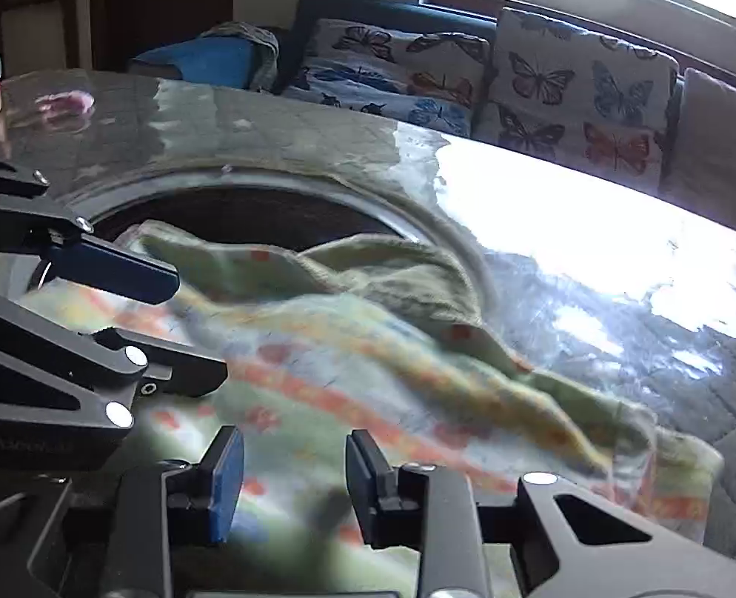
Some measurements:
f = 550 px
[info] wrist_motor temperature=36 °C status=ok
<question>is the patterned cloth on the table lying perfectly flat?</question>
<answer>no, it's rumpled</answer>
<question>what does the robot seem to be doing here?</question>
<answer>handling or folding a cloth</answer>
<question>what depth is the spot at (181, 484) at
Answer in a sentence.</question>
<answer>The distance between the camera and the spot at (181, 484) comes out to 3.7 in.</answer>
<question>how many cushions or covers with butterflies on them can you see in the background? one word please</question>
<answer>two</answer>
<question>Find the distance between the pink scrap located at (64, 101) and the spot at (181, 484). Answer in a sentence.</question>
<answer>The distance of the pink scrap located at (64, 101) from the spot at (181, 484) is about 22.1 in.</answer>
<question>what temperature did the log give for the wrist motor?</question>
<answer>the log gave the wrist motor temperature as 36 °c.</answer>
